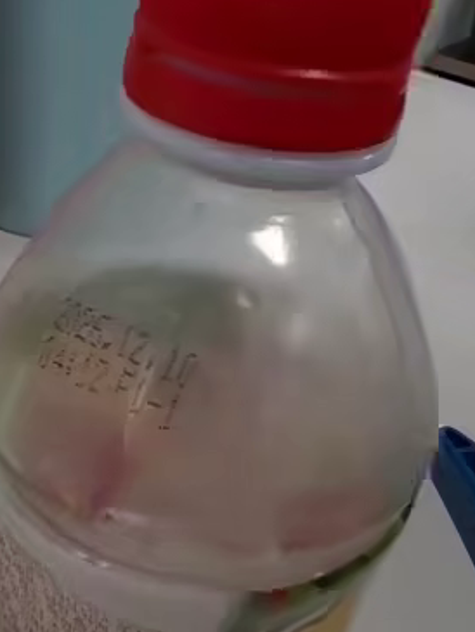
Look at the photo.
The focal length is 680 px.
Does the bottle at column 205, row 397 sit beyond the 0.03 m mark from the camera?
yes
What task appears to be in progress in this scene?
Possibly inspecting or approaching a bottle.
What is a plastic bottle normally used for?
A plastic bottle is normally used for storing and carrying liquids.
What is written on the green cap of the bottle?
The cap of the bottle is red rather than green, and no writing is visible on it.
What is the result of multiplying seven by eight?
Seven multiplied by eight equals fifty-six.
